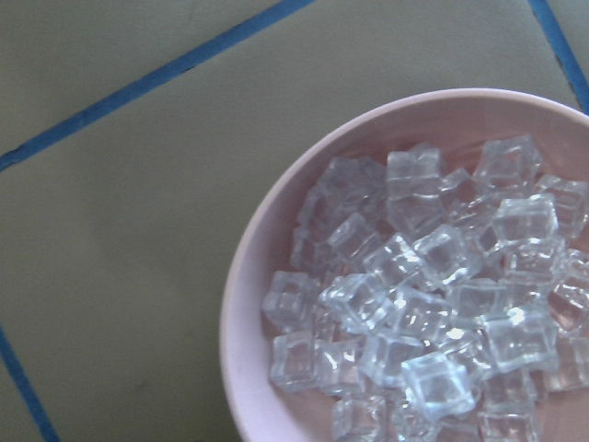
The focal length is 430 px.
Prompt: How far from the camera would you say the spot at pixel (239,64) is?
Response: Maybe 27.1 cm.

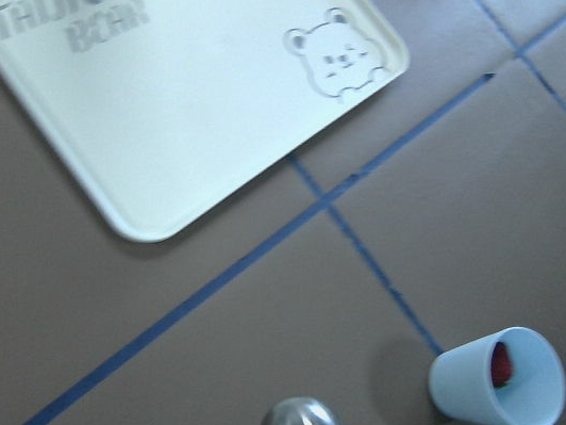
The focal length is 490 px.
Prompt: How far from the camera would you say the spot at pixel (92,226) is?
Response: Maybe 36.0 cm.

